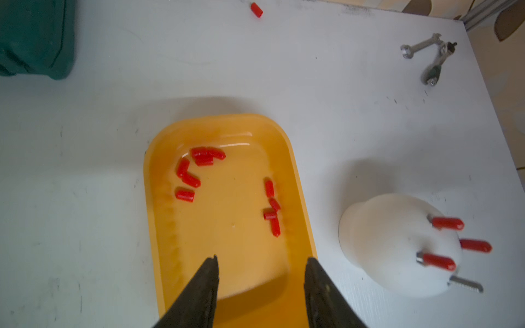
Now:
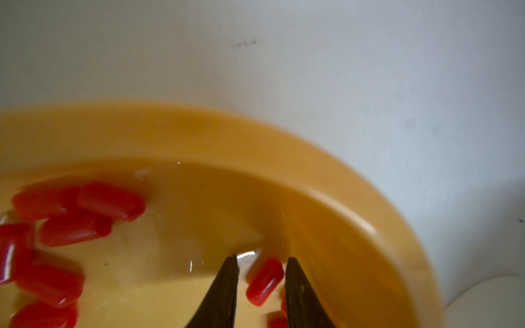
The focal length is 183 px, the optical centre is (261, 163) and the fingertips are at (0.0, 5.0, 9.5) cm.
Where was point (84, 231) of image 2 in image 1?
[208, 161]
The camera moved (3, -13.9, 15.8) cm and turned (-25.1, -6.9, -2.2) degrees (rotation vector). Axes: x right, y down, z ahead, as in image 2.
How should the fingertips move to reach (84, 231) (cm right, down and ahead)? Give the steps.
Match in image 1: (208, 161)
Lens distortion: small
With the camera's turn undone = (208, 161) rotated by (25.1, 6.9, 2.2) degrees = (229, 74)
Parallax in y = 74 − 231 = -157 px
Pixels from centre = 74 − 163 = -89 px
Depth = (focal length × move down − pixels from centre × move ahead) / parallax = (183 × (-13.9) − (-89) × 15.8) / (-157) = (-2543.7 − (-1406.2)) / (-157) = -1137.5 / (-157) = 7.2 cm
Right of the camera ≈ -7.0 cm
Down from the camera ≈ 2.5 cm
Offset = (right, down, depth) − fingertips = (-7.0, 2.5, 7.2) − (0.0, 5.0, 9.5) = (-7.0, -2.5, -2.3) cm
Is that point where the fingertips would close? no
